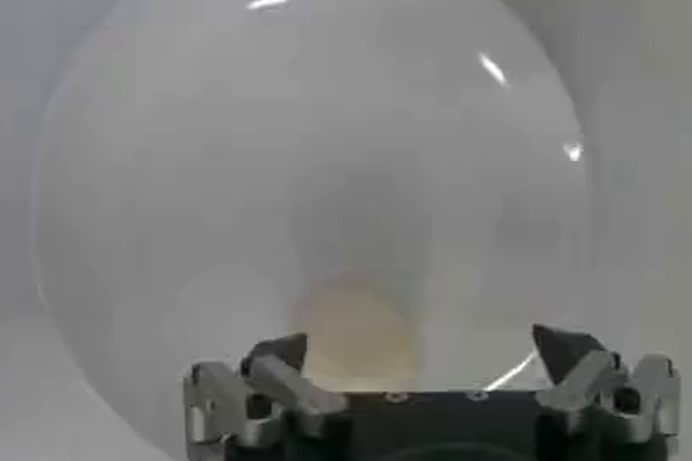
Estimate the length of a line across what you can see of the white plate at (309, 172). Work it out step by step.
True span ≈ 30.6 cm
Edges: (35, 237), (571, 110)
Span in the image = √((571 − 35)² + (237 − 110)²) = 551 px
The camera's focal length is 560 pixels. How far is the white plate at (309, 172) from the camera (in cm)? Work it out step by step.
Distance from the camera = focal length × true span / span in the image = 560 × 30.6 / 551 = 31.1 cm
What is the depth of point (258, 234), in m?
0.32
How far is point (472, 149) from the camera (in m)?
0.34
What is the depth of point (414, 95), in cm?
33.4
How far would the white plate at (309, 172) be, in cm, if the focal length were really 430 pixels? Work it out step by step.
Distance from the camera = focal length × true span / span in the image = 430 × 30.6 / 551 = 23.9 cm
